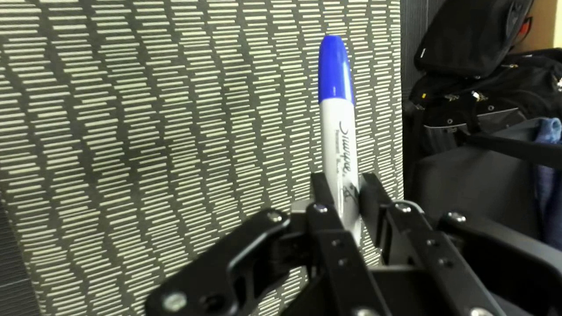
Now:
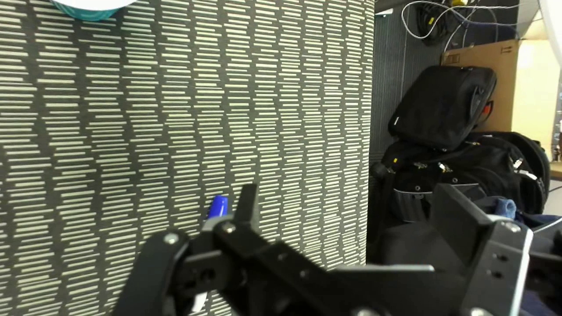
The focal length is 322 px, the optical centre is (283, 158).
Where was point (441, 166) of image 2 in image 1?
[475, 94]
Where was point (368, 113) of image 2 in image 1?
[397, 22]
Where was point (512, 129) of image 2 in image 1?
[554, 45]
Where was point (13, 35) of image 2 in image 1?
out of view
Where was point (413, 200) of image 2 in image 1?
[445, 135]
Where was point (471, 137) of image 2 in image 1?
[508, 60]
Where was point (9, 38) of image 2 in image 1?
out of view
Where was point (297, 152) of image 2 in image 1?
hidden
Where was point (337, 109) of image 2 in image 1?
[363, 18]
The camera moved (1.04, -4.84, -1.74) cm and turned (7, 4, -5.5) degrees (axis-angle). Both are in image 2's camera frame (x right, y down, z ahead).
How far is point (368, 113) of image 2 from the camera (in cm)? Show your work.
In image 1: (397, 22)
Lens distortion: small
Without the rotation = (397, 22) rotated by (-7, -4, 5.5) degrees = (378, 78)
Disparity in y = 78 - 113 = -35 px
Pixels from centre = 78 - 158 = -80 px
Depth = (focal length * move down - pixels from centre * move ahead) / disparity = (322 * (-4.84) - (-80) * (-1.74)) / (-35) = (-1558.48 - 139.2) / (-35) = -1697.68 / (-35) = 48.5 cm
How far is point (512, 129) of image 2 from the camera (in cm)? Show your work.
In image 1: (554, 45)
Lens distortion: small
Without the rotation = (554, 45) rotated by (-7, -4, 5.5) degrees = (518, 115)
Disparity in y = 115 - 129 = -14 px
Pixels from centre = 115 - 158 = -43 px
Depth = (focal length * move down - pixels from centre * move ahead) / disparity = (322 * (-4.84) - (-43) * (-1.74)) / (-14) = (-1558.48 - 74.82) / (-14) = -1633.3 / (-14) = 116.7 cm
